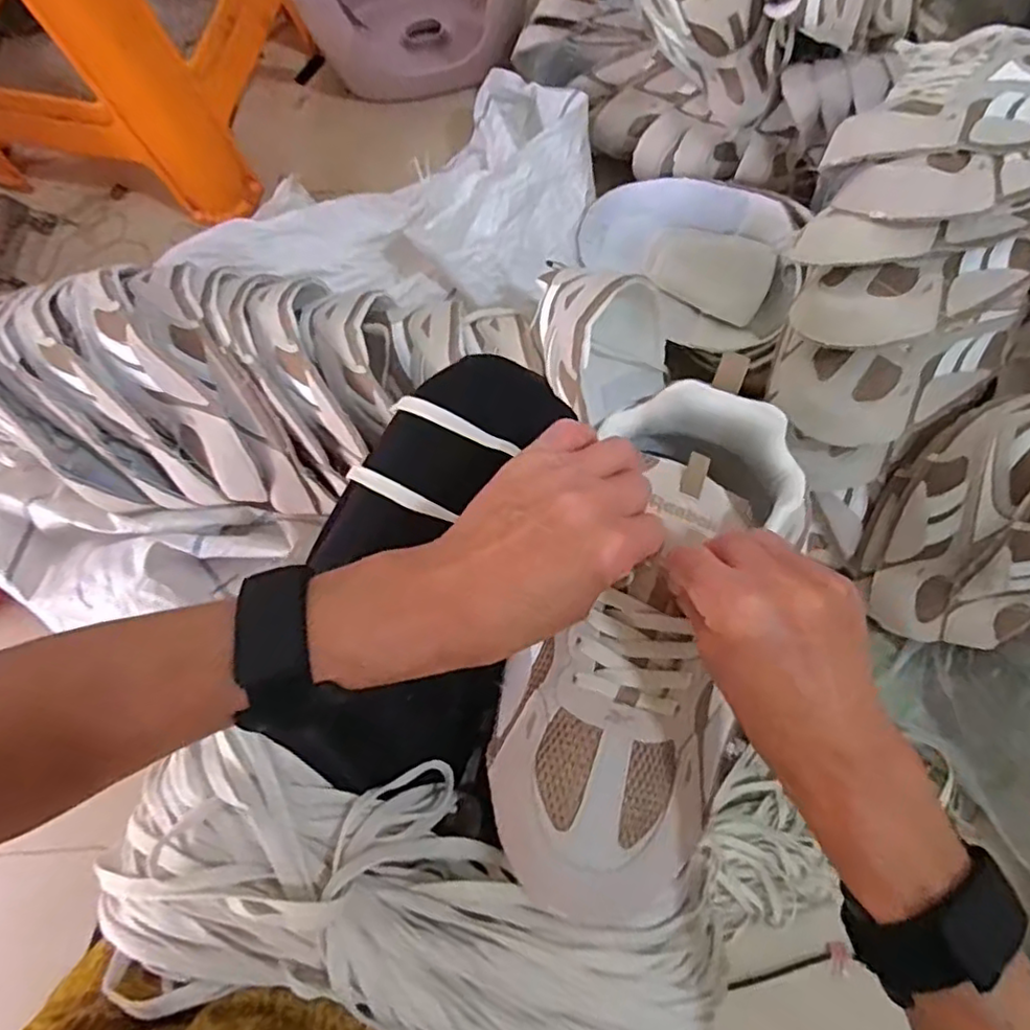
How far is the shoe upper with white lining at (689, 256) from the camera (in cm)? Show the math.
Endpoints: (581, 266), (793, 268)
True span: about 23.7 cm
Span in pixels = sqrt((793 - 581)^2 + (268 - 266)^2) = 212 px
Focal length: about 660 px
Depth = focal length * true span / span in pixels = 660 * 23.7 / 212 = 73.8 cm
